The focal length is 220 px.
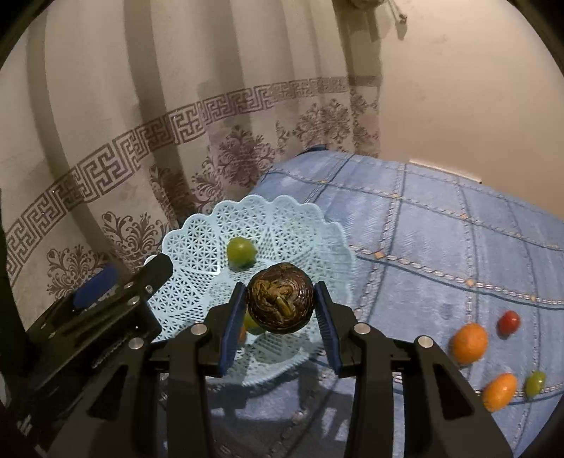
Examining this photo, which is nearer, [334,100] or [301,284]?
[301,284]

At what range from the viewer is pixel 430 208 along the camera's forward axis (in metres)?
0.28

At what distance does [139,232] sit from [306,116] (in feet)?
1.60

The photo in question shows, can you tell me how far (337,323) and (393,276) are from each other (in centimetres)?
16.8

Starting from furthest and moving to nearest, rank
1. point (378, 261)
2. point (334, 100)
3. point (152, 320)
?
point (334, 100), point (378, 261), point (152, 320)

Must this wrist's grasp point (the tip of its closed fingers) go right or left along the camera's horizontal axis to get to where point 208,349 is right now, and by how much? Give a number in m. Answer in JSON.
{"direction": "left", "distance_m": 0.027}

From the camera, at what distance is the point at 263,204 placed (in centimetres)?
26.8

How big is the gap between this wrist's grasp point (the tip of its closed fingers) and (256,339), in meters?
0.09

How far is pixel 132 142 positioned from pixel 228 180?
248 mm

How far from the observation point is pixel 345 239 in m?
0.19

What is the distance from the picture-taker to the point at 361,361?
6.0cm

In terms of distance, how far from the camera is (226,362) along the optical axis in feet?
0.21

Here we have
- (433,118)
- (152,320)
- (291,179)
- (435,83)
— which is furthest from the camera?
(433,118)

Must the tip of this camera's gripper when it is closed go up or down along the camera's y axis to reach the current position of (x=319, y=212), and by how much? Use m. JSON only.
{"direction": "up", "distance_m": 0.058}

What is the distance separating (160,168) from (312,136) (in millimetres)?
407

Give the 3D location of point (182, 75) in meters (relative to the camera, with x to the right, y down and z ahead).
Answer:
(-0.128, -0.203, 0.206)

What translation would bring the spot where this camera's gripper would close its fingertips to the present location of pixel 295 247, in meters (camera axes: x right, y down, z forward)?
(0.017, -0.019, 0.122)

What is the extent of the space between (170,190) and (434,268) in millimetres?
403

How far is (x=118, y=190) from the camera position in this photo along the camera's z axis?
190 millimetres

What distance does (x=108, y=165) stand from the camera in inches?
6.68

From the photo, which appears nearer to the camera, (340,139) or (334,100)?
(334,100)

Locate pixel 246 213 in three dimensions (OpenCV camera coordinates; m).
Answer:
(-0.044, -0.024, 0.275)

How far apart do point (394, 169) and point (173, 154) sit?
402 millimetres

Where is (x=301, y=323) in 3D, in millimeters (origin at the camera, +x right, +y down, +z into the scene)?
(11, 47, 105)

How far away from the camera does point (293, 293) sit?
0.350 feet

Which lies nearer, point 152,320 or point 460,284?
point 152,320

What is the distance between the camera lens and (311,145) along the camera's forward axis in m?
0.57
